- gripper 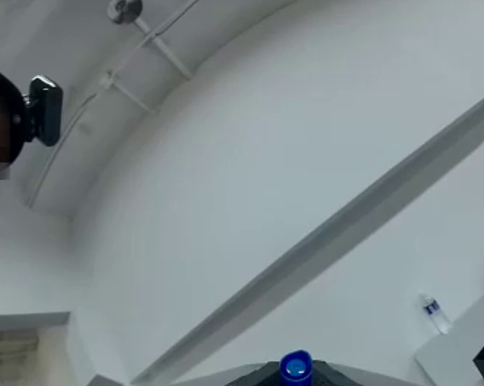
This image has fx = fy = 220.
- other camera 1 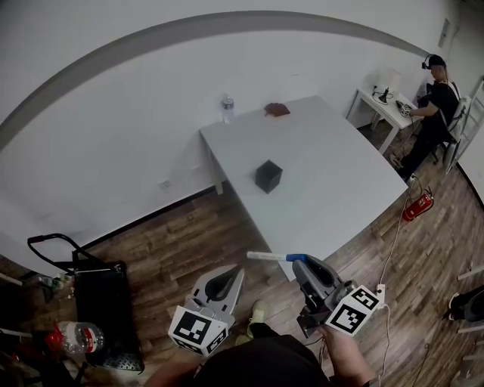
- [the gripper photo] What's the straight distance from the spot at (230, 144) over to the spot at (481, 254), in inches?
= 52.8
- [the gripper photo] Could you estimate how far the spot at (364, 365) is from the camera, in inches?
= 25.6
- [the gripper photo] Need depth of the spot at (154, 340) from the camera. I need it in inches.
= 39.6
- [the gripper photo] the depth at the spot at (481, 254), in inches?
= 23.1
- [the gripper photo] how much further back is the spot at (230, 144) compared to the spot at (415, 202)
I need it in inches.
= 15.6
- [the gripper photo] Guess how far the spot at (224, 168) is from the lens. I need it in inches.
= 45.6
